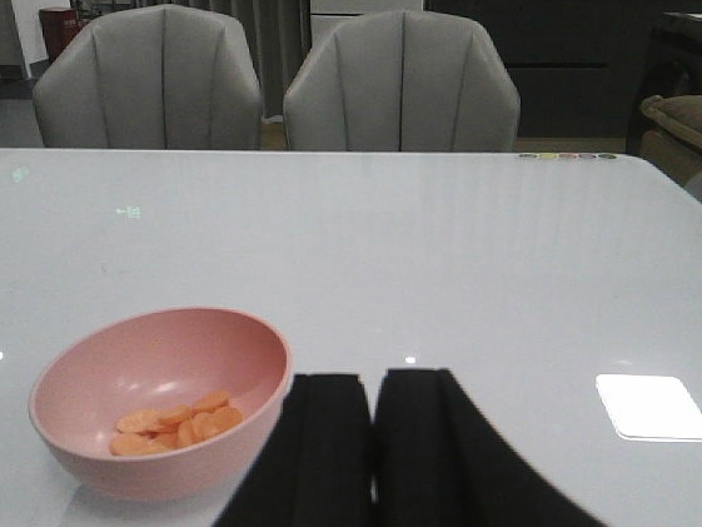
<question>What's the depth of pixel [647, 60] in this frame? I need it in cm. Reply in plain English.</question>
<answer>Pixel [647, 60] sits about 204.7 cm away.</answer>
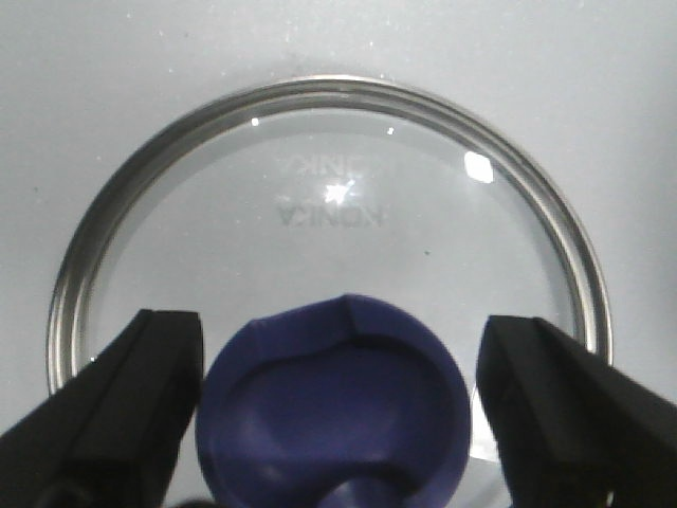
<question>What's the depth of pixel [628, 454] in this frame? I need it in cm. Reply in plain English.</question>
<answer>Pixel [628, 454] sits about 7.3 cm away.</answer>
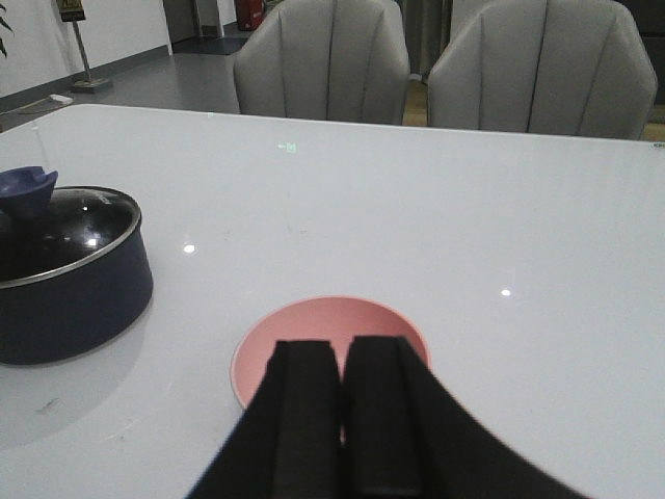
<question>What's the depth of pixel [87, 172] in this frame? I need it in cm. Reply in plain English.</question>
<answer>Pixel [87, 172] sits about 79.5 cm away.</answer>
